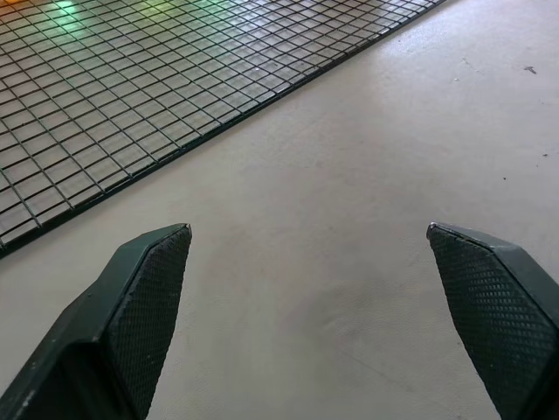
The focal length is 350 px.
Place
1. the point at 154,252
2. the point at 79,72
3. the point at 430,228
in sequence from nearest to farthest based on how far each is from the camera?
the point at 154,252, the point at 430,228, the point at 79,72

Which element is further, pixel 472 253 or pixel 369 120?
pixel 369 120

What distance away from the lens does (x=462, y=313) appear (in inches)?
3.30

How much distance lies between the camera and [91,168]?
0.503 ft

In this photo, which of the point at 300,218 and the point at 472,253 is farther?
the point at 300,218

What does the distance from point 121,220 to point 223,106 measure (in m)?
0.08

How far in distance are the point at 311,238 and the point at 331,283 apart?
21 millimetres

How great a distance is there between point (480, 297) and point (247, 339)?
68 millimetres

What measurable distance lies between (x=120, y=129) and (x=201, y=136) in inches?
1.60

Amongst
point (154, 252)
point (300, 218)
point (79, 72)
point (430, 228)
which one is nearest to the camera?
point (154, 252)

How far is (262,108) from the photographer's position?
190mm

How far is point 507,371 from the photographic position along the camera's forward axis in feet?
0.22

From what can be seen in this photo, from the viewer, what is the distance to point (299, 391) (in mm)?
101

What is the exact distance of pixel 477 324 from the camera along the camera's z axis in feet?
0.25

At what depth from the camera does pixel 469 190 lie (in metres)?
0.16

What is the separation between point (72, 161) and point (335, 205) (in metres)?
0.12

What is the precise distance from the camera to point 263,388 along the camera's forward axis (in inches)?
3.95

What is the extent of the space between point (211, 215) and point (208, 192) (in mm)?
13

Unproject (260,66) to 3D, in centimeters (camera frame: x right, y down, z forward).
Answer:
(-1.1, -8.7, 21.2)

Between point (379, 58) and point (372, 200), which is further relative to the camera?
point (379, 58)

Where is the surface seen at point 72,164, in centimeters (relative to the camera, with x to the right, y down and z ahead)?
(-9.2, -2.0, 15.4)

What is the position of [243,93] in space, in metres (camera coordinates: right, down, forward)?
(-0.020, -0.065, 0.195)

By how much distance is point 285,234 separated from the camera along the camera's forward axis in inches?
5.50
